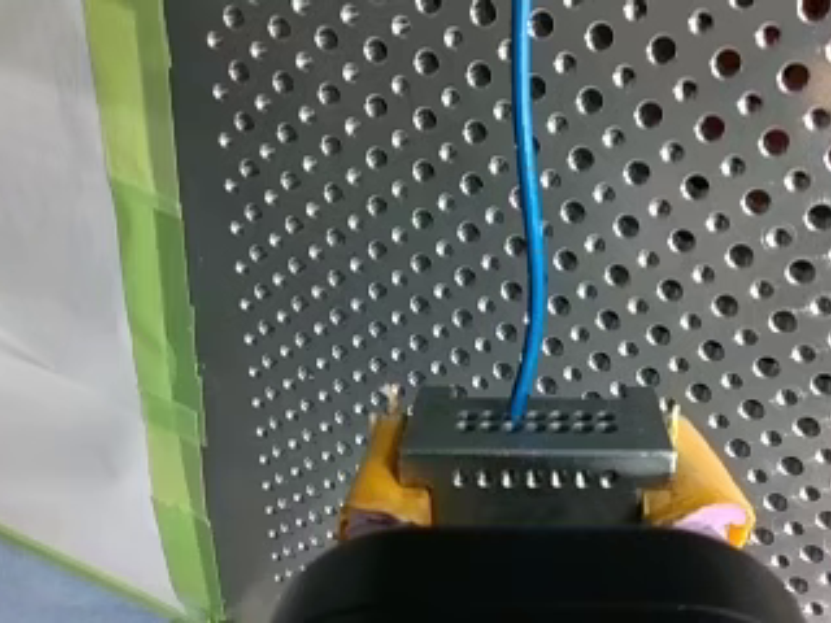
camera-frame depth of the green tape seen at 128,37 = 0.315 meters
